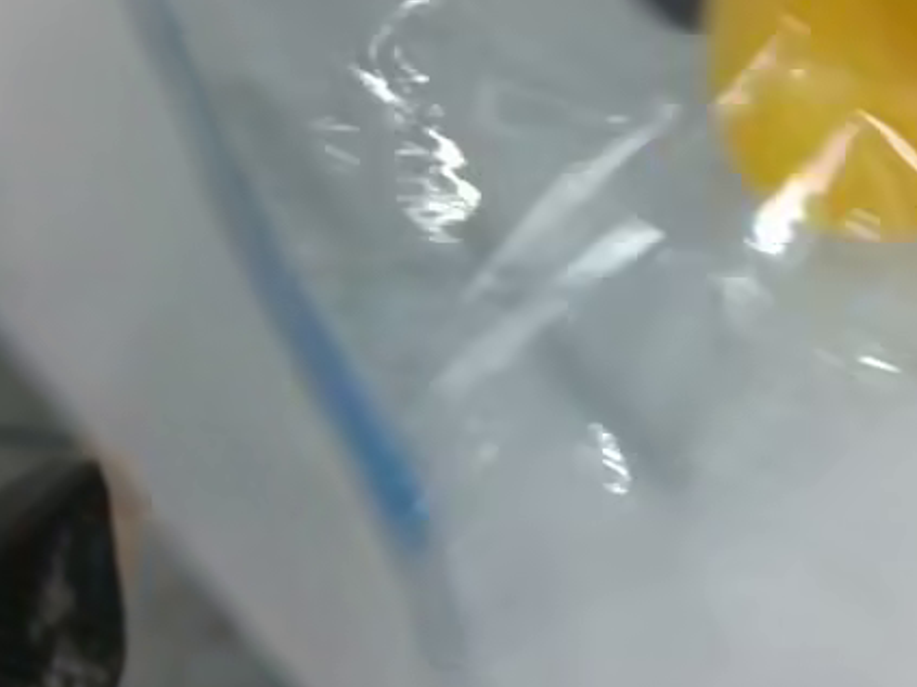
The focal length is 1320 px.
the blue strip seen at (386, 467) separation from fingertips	0.248 m
